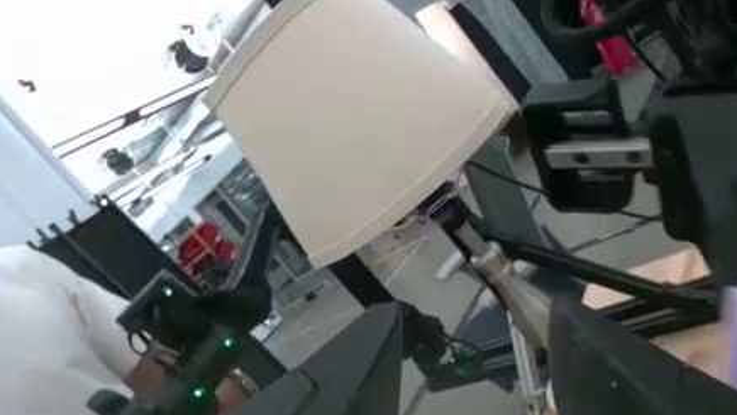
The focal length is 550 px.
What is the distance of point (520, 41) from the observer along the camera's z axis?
5.298 metres

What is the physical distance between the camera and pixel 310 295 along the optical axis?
21.208 ft

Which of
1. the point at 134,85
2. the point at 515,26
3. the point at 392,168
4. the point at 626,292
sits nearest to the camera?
the point at 392,168

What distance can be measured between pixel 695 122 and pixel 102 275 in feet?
8.888

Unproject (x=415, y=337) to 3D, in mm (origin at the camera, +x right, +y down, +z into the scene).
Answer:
(84, 227, 946)

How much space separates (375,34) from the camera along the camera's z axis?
495mm

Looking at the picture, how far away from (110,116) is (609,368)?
4.653m

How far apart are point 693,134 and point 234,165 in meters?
5.377

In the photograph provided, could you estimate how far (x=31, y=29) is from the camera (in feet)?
11.988

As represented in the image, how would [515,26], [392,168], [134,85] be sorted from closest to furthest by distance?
[392,168] → [134,85] → [515,26]

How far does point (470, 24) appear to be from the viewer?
5283 mm

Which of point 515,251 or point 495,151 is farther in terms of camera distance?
point 495,151

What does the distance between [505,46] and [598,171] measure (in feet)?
17.863

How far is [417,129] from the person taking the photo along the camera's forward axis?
0.480 metres

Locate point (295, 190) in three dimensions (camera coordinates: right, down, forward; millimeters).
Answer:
(-67, -16, 533)

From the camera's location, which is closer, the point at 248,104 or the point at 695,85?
the point at 695,85

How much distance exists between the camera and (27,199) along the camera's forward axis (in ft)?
9.013

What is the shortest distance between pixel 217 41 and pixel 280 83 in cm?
530.7

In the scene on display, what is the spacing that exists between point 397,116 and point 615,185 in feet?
0.929

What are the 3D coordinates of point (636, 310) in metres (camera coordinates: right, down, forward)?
(0.367, 0.142, 0.712)

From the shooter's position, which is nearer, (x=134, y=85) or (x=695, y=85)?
(x=695, y=85)

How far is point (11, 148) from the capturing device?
9.390ft

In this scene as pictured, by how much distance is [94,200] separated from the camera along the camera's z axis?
2850 mm
